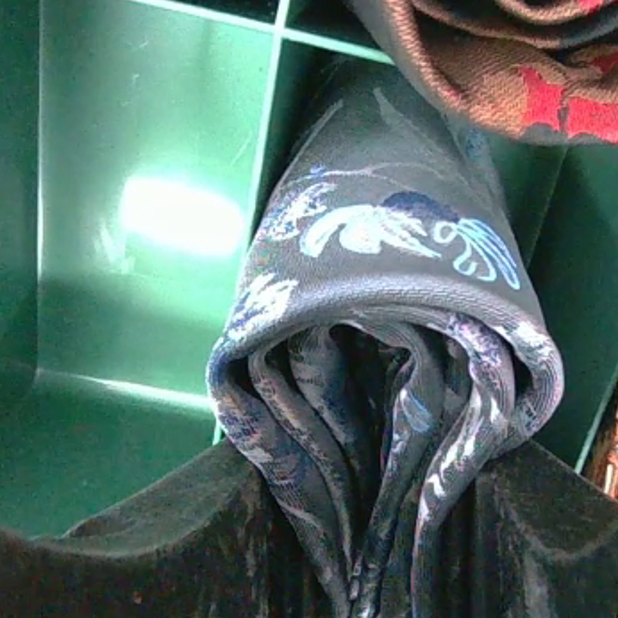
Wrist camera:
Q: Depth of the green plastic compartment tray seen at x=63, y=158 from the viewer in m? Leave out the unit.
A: 0.159
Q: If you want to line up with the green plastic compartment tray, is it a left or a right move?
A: left
